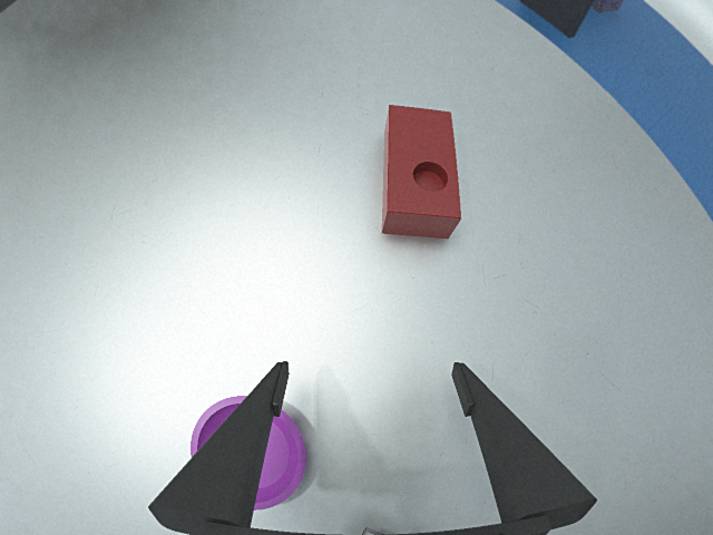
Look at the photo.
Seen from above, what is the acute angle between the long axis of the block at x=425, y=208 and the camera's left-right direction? 87°.
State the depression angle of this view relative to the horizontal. 70°.
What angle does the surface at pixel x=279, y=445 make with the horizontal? 0°.
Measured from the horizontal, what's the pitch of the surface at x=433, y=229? 90°.
